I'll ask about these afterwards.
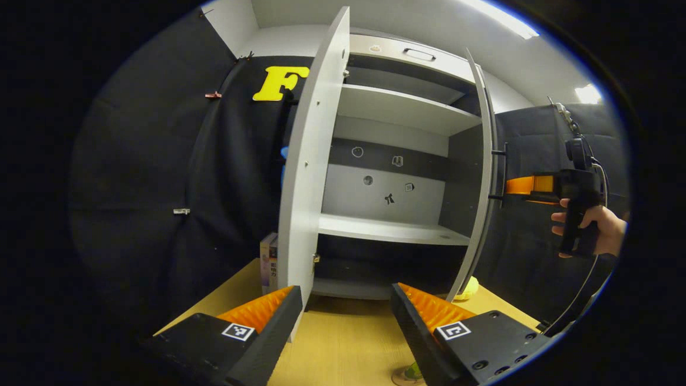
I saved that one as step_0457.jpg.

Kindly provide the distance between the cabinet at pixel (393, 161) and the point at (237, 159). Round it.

74 cm

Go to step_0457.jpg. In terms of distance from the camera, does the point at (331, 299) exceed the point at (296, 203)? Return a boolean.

true

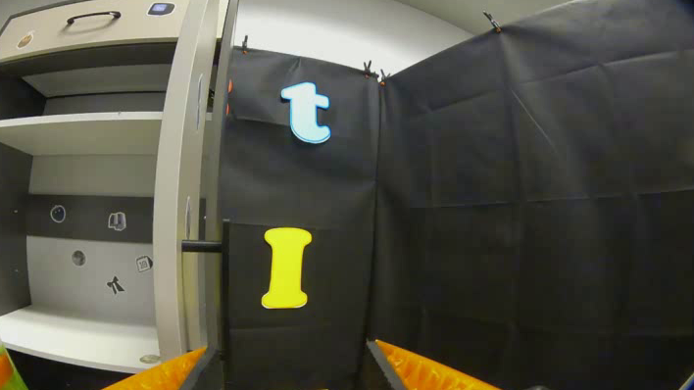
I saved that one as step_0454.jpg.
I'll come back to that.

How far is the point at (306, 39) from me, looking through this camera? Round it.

141 cm

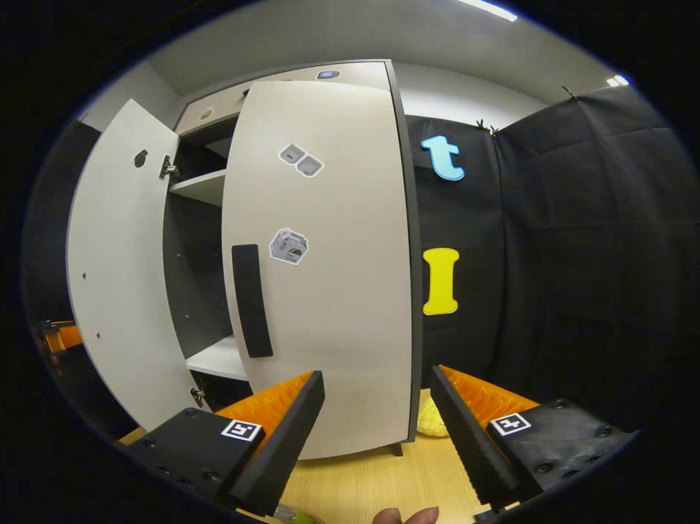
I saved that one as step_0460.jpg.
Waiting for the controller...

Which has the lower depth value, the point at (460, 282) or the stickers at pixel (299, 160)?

the stickers at pixel (299, 160)

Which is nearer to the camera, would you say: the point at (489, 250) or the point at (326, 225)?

the point at (326, 225)

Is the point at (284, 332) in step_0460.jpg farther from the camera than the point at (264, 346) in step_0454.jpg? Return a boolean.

false

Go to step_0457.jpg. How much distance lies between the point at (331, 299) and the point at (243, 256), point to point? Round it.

56 cm

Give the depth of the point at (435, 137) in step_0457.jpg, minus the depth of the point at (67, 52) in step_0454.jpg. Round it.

38 cm

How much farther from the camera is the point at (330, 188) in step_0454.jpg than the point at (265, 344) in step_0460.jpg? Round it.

98 cm

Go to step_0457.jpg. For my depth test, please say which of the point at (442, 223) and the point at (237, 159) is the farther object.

the point at (237, 159)

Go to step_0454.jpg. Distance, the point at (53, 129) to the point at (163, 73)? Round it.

28 cm

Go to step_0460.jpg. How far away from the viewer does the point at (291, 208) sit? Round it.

30 cm

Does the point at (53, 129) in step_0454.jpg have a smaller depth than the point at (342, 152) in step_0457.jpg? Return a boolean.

true

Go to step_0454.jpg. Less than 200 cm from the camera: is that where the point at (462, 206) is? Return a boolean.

true

